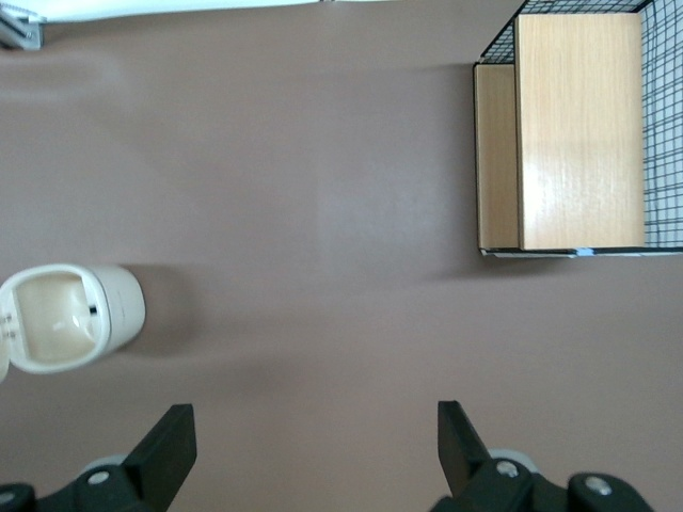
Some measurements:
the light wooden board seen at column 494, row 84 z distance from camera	630 millimeters
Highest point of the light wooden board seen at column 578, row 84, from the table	161 millimeters
